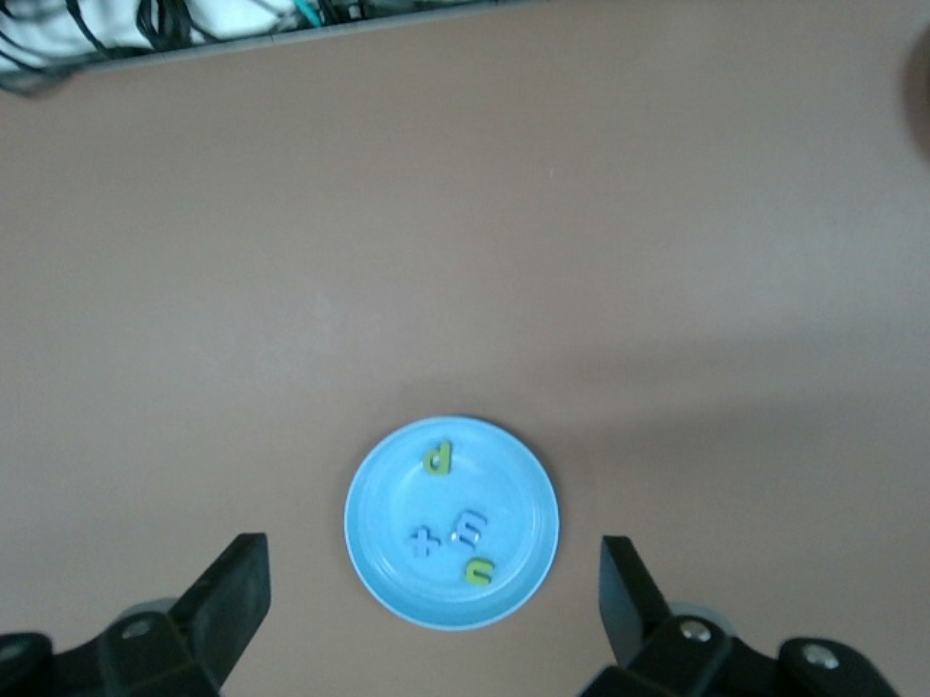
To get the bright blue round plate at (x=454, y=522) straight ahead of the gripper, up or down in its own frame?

down

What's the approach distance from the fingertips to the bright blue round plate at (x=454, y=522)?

around 37.0 cm

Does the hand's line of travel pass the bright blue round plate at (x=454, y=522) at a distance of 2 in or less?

nope

